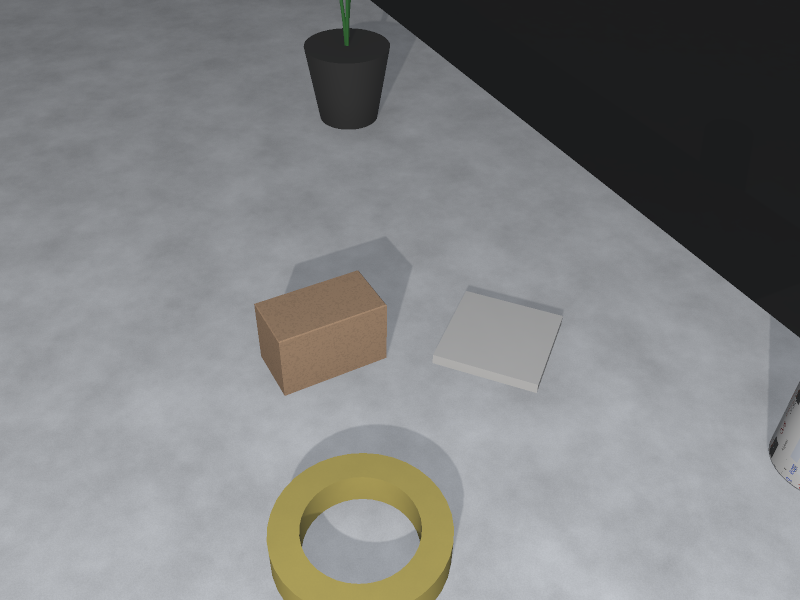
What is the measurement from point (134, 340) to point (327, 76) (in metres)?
0.380

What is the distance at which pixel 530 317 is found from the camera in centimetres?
66.9

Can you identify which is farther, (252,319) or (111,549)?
(252,319)

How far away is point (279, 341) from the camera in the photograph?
573 millimetres

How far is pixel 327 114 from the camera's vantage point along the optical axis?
36.12 inches

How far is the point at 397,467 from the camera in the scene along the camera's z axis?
1.742 ft

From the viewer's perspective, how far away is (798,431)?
1.740 feet

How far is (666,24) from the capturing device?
2999 millimetres

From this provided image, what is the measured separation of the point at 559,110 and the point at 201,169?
5.947ft

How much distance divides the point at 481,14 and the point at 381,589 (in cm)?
288.4

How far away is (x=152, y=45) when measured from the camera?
3.582 ft

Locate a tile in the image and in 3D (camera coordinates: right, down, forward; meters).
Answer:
(499, 341), at (0.080, 0.034, 0.646)

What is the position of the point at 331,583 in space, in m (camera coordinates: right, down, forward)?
(-0.040, 0.165, 0.467)

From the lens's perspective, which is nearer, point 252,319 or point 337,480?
point 337,480

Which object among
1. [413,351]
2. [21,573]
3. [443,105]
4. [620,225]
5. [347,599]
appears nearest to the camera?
[347,599]

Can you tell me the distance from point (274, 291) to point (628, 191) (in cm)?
161.5

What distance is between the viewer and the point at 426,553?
483mm

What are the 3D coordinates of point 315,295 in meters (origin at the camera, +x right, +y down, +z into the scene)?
(-0.065, -0.003, 0.612)
